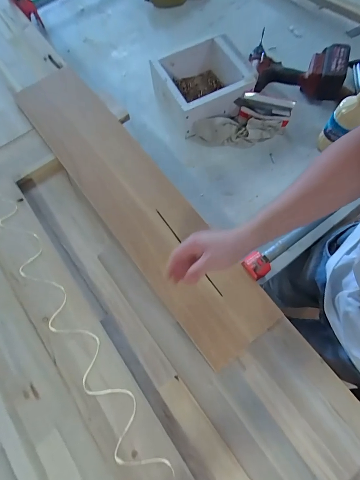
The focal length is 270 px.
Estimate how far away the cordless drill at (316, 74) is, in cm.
70.6
